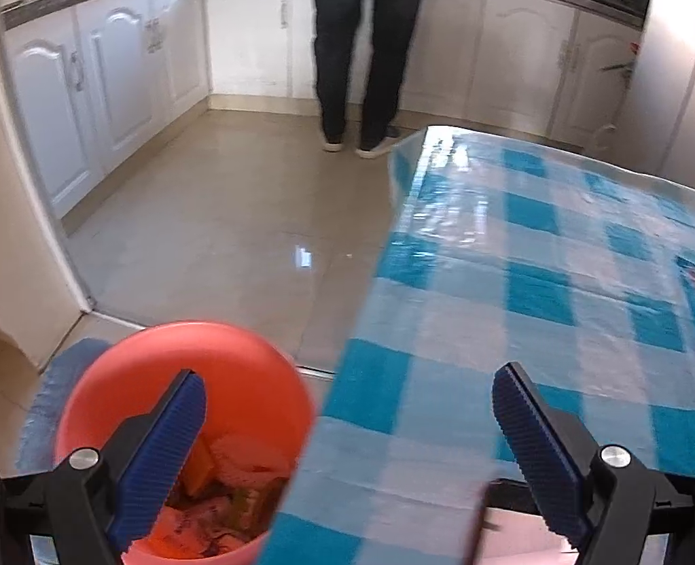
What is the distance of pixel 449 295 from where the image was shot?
28.3cm

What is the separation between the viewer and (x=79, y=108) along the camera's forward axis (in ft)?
3.426

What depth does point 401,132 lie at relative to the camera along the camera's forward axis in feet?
5.740

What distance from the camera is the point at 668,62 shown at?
32.73 inches

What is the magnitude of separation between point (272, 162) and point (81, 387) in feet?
4.565

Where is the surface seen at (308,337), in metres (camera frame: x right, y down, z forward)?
(-0.094, 0.132, 0.987)

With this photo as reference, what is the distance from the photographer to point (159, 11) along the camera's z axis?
49.08 inches

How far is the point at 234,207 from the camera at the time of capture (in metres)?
1.330

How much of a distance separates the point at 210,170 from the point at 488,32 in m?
1.253

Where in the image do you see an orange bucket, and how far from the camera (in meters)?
(131, 381), 0.328 meters

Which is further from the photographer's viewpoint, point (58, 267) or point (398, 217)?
point (58, 267)

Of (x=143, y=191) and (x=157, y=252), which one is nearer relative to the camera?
(x=157, y=252)

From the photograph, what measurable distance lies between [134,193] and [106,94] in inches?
15.08

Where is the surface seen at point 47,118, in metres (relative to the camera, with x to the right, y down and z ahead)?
(-0.885, -0.467, 0.921)

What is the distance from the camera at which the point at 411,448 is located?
7.90 inches

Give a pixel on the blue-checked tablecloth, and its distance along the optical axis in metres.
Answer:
(559, 293), 0.290 metres

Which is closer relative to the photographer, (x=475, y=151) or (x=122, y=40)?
(x=475, y=151)

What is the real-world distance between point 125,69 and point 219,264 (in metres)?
0.829

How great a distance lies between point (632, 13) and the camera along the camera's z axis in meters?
1.184
